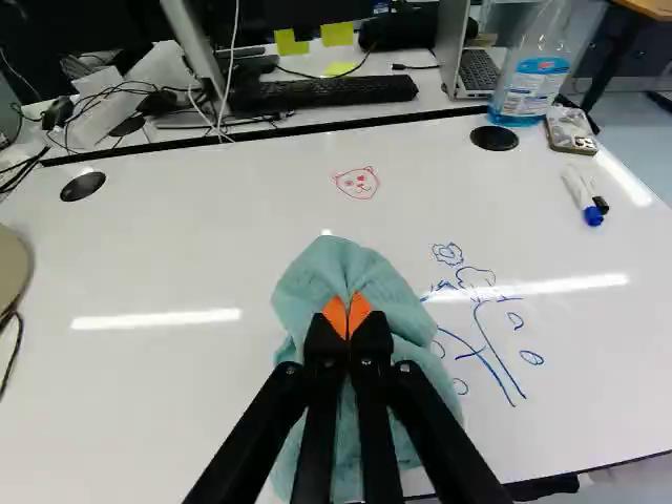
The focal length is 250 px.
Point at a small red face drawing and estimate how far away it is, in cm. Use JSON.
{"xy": [357, 182], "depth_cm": 44.7}
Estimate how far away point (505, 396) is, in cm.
24.6
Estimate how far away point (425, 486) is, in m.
0.21
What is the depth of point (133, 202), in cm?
44.9
